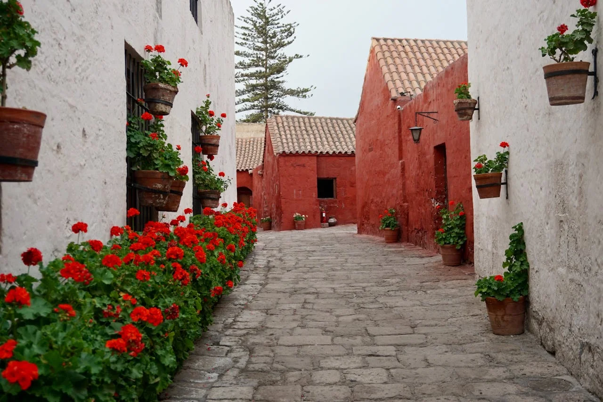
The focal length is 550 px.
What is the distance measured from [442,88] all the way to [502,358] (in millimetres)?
7286

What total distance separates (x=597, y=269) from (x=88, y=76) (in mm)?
3971

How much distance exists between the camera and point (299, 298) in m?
7.23

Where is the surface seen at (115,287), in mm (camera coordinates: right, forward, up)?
(-1078, 3199, -499)

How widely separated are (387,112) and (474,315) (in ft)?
32.2

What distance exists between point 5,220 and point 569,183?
12.7 feet

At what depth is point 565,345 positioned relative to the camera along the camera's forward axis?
4305mm

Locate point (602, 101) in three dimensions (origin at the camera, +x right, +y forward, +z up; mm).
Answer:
(1940, 3564, 644)

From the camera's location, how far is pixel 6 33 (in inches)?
99.7

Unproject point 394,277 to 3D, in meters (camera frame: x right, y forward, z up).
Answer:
(1.45, 8.60, -1.20)

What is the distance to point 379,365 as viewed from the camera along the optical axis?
4516 mm

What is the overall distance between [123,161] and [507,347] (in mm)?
3895

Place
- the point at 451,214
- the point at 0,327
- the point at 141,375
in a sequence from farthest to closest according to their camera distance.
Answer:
the point at 451,214
the point at 141,375
the point at 0,327

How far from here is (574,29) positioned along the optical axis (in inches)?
153

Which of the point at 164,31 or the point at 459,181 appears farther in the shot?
the point at 459,181

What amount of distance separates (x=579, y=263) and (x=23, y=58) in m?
3.84

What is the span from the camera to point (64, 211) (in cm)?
384

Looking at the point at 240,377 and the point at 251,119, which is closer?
the point at 240,377

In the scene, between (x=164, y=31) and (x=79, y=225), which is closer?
(x=79, y=225)

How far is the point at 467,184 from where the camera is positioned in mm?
9531

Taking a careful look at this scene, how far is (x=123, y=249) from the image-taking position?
12.8 feet

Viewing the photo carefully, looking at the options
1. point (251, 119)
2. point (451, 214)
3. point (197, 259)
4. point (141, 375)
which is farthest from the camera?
point (251, 119)

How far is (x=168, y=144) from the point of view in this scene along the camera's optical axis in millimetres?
5551
